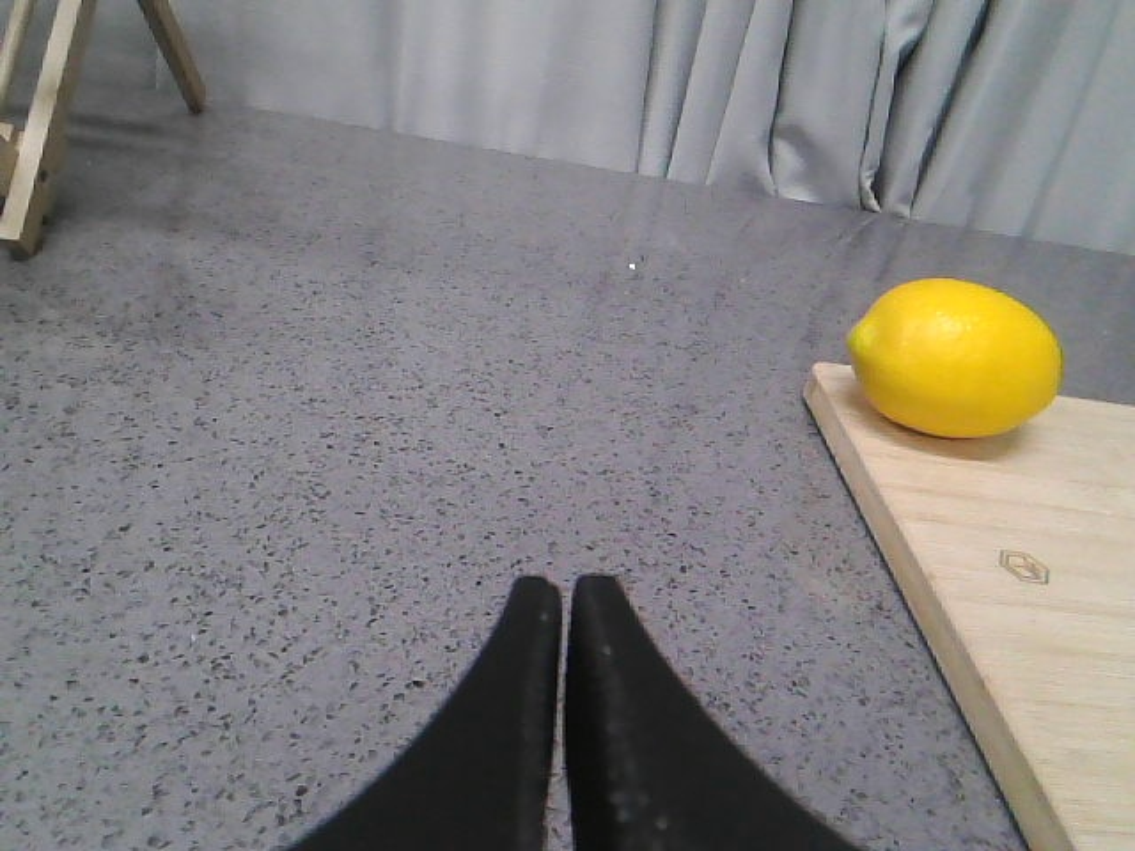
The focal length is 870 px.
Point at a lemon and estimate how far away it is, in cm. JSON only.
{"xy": [951, 359], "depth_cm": 34.0}
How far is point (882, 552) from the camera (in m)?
0.33
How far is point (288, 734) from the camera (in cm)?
22.5
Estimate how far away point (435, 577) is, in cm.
28.1
